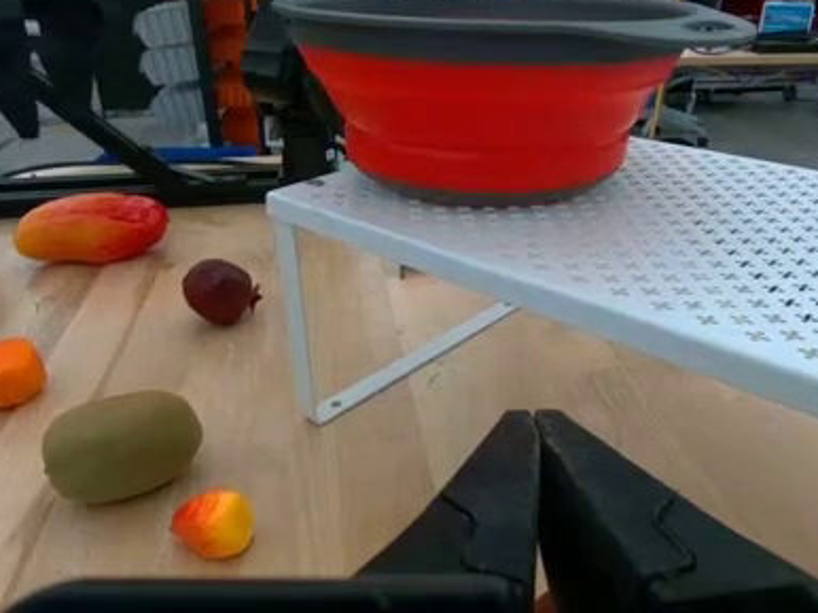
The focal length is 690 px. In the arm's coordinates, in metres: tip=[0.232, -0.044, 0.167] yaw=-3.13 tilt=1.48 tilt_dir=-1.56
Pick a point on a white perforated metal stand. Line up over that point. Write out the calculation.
White perforated metal stand: at (799, 283)
Where the gripper would land: below the image
Error right in the image ≈ 0.109 m
Error up in the image ≈ 0.132 m
Image right, in the arm's axes = (cos(yaw), sin(yaw)) = (cos(-3.13), sin(-3.13)) = (-1.000, -0.012)
Image up, in the arm's axes = (-sin(yaw), cos(yaw)) = (0.012, -1.000)
Move = error right * image right + error up * image up = 0.109 * (-1.000, -0.012) + 0.132 * (0.012, -1.000) = (-0.107, -0.133) m
Goal = tip + move = (0.232, -0.044) + (-0.107, -0.133) = (0.125, -0.177) m
Length of the move = sqrt((-0.107)^2 + (-0.133)^2) = 0.171 m
Lined up to begin with (within 0.02 m)? 0.171 >= 0.02, so no
